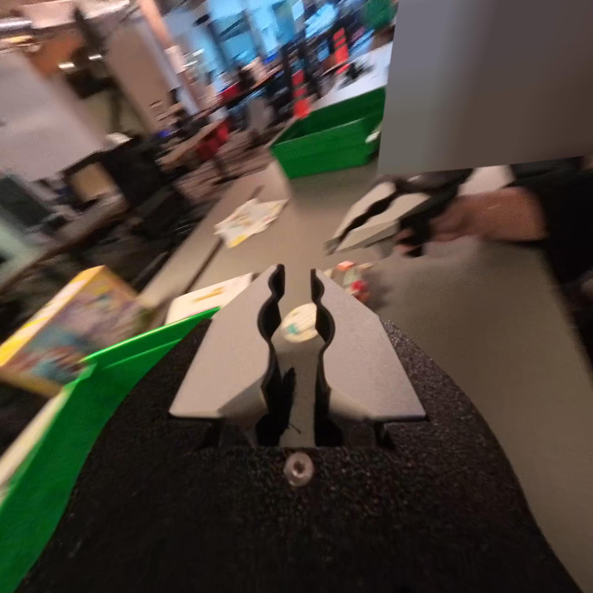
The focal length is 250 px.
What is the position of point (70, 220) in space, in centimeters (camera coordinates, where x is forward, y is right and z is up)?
(383.3, -347.6, 117.3)

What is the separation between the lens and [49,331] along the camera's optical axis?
0.371 meters

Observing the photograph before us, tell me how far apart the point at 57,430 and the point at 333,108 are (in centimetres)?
91.6

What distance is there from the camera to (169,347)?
1.069 feet

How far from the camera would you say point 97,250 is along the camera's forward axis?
3.941 meters

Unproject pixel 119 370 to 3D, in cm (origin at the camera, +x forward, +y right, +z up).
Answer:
(34.4, -24.5, -10.3)

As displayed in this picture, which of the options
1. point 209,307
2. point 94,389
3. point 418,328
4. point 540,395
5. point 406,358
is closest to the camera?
point 406,358

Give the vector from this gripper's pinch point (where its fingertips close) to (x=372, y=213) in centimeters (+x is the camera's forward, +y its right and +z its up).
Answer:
(12.8, 8.6, 7.8)

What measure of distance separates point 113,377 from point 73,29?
24.717 ft

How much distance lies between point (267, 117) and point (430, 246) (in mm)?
4603

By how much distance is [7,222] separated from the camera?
4359mm

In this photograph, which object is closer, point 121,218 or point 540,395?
point 540,395

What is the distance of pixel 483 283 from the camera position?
29.7cm

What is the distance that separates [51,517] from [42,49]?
27.314 feet

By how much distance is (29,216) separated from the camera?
1546 millimetres

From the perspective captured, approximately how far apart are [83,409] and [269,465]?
1.224 ft

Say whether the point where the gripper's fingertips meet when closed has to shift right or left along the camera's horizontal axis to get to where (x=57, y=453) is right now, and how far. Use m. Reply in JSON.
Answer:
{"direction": "left", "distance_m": 0.256}

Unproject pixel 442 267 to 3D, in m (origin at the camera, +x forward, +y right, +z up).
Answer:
(0.336, 0.197, 0.039)

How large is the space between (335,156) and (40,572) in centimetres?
72.9

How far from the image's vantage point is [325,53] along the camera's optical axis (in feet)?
15.768

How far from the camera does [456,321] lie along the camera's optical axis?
280mm

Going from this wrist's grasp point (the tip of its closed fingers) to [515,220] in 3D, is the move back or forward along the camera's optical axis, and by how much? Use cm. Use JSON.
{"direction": "forward", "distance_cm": 15.5}

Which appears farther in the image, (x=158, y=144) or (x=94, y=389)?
(x=158, y=144)

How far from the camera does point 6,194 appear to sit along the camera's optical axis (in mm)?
1458

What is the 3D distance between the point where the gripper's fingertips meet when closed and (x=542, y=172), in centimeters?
39.3

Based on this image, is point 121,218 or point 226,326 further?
point 121,218

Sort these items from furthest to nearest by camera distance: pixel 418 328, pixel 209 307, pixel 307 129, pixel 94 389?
pixel 307 129
pixel 209 307
pixel 94 389
pixel 418 328
